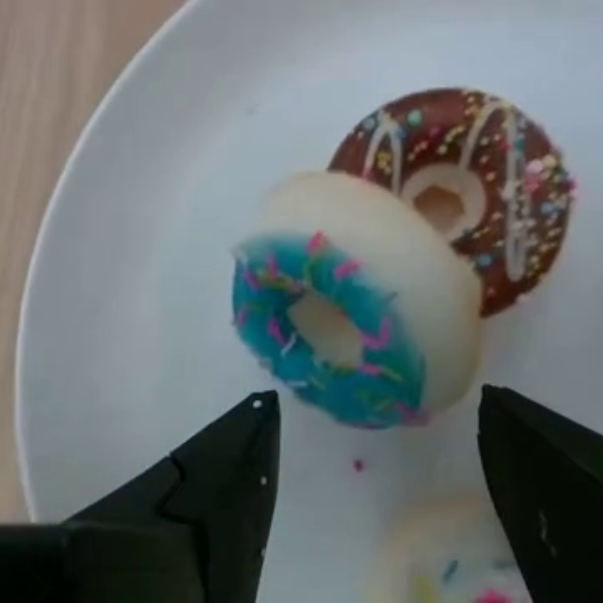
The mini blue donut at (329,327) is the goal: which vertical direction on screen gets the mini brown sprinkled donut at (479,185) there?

Down

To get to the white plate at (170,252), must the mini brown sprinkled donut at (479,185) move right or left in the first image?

Left

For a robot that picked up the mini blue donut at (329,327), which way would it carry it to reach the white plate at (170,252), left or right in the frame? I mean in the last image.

Left

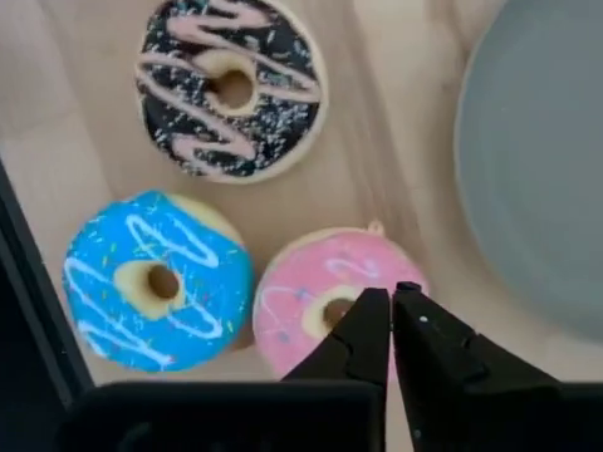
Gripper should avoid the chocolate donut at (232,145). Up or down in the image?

Down

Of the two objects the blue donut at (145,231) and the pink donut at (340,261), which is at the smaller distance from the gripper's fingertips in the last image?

The pink donut

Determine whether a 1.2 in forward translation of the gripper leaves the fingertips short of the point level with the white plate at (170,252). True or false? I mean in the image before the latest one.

False

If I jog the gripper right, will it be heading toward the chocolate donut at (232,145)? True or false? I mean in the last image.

False

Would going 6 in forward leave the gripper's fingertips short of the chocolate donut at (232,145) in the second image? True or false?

False

